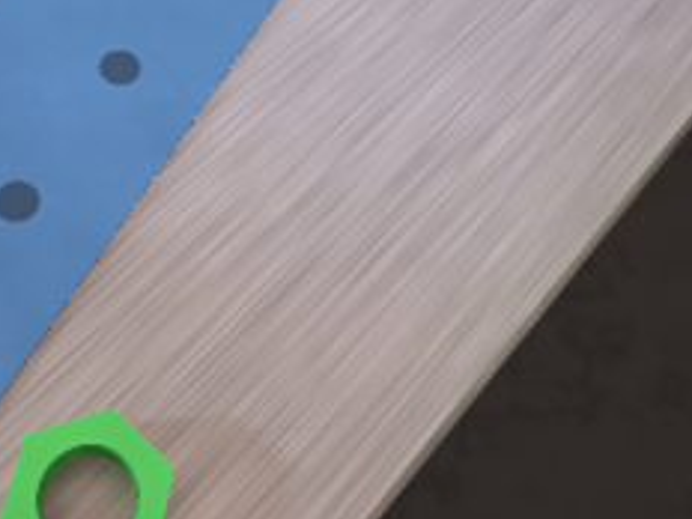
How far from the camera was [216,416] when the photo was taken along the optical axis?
0.567 ft

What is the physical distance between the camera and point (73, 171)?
18.1cm

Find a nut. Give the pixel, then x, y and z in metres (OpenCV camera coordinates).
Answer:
(87, 445), at (-0.044, 0.032, 0.154)

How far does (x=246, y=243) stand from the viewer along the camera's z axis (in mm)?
186

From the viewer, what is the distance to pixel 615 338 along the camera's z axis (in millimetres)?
997

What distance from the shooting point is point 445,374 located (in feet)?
0.612
